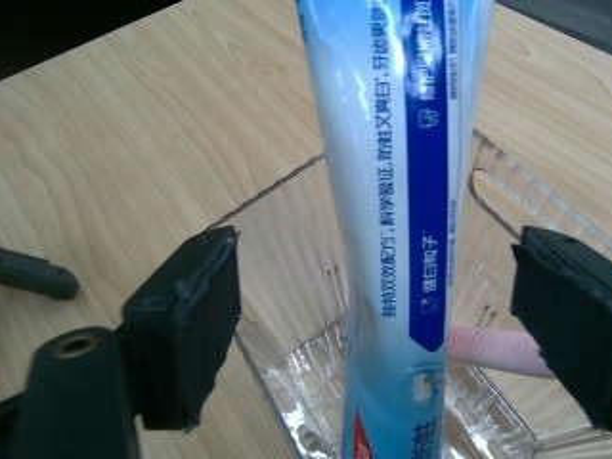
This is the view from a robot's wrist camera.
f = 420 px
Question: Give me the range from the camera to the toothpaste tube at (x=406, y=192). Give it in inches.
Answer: 4

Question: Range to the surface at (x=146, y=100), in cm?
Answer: 34

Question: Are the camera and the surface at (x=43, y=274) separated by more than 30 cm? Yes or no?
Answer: No

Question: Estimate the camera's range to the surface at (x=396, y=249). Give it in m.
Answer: 0.11

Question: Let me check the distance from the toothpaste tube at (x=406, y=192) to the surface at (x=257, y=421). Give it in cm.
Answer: 14

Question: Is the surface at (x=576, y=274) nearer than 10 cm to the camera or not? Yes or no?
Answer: Yes

